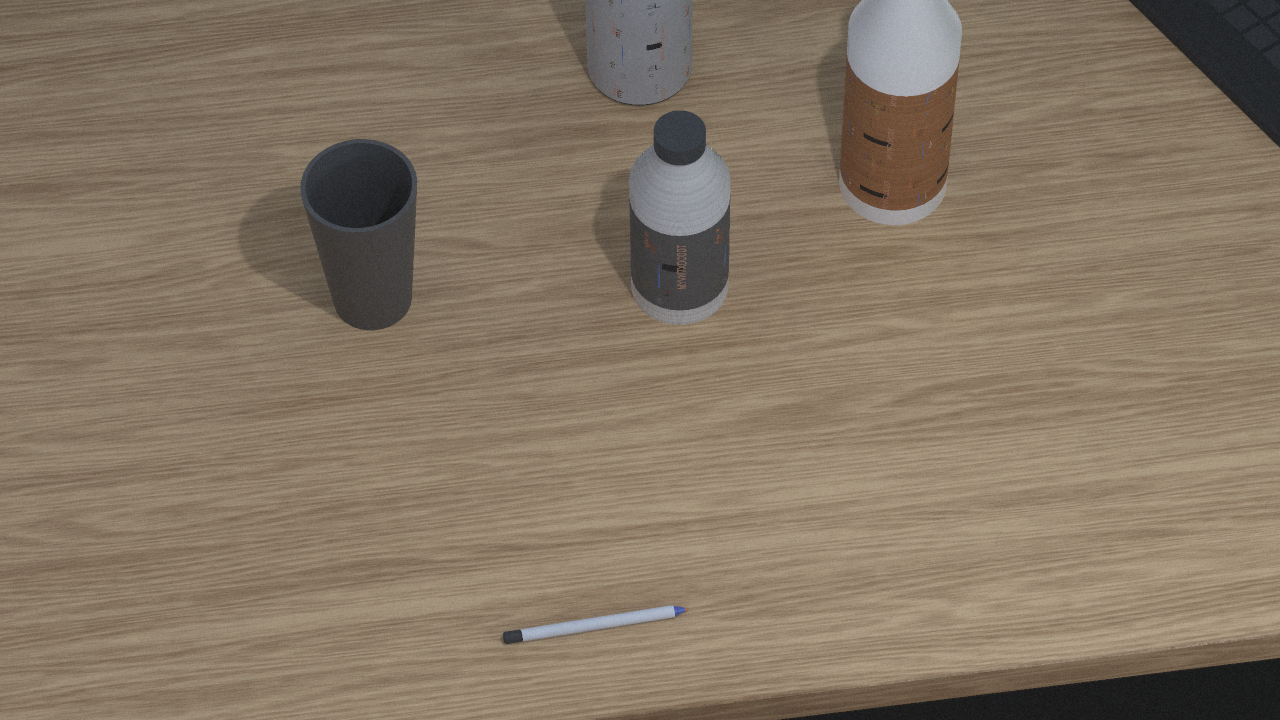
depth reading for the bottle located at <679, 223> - 2.05 meters
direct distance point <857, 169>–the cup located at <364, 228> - 0.31 meters
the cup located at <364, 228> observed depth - 2.04 meters
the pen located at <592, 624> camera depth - 2.01 meters
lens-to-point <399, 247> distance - 2.07 meters
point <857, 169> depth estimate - 2.15 meters
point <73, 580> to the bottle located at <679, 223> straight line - 0.40 meters
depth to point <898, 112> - 2.09 meters
